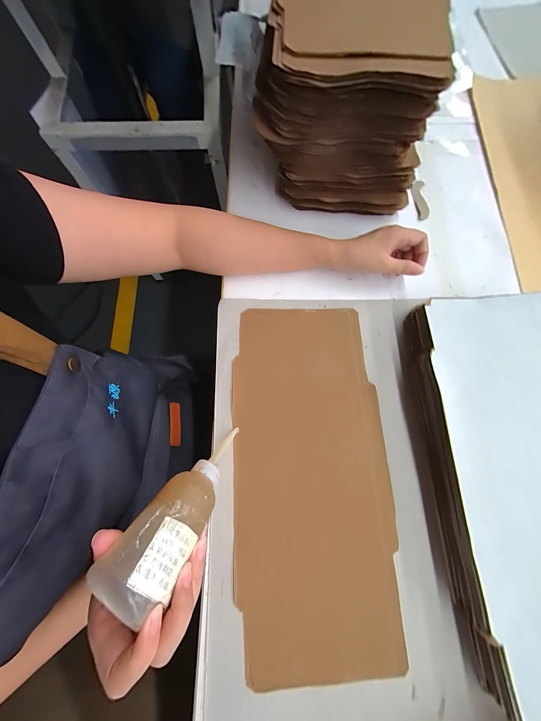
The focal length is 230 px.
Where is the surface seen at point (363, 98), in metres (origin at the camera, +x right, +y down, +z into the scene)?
(0.100, -0.284, 0.250)

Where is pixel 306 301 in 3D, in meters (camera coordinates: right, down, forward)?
(0.054, -0.090, 0.349)

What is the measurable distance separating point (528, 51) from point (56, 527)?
138.1 centimetres

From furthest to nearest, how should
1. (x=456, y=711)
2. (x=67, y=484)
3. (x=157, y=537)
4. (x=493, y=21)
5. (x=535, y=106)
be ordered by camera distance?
(x=493, y=21), (x=535, y=106), (x=456, y=711), (x=67, y=484), (x=157, y=537)

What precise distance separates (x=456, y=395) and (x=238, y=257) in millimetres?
323

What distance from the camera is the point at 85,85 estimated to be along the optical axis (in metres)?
0.666

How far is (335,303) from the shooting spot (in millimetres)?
352

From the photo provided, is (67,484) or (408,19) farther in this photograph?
(408,19)

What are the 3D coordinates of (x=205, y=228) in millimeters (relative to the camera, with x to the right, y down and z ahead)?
(-84, -170, 298)

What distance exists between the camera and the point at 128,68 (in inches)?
22.96

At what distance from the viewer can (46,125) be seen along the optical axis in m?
0.539

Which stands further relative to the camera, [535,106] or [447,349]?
[535,106]

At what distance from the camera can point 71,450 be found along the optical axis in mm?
212

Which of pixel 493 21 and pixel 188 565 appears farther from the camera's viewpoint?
pixel 493 21

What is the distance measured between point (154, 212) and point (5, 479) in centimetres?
29.4

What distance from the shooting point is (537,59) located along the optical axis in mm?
643

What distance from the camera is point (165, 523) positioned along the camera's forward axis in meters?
0.189

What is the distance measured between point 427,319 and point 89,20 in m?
0.993

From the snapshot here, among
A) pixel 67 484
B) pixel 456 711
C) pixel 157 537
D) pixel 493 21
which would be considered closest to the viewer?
pixel 157 537

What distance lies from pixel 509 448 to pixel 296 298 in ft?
1.038

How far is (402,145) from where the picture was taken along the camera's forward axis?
28.9cm

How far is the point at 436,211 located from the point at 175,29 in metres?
0.758

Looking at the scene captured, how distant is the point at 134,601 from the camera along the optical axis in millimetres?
156
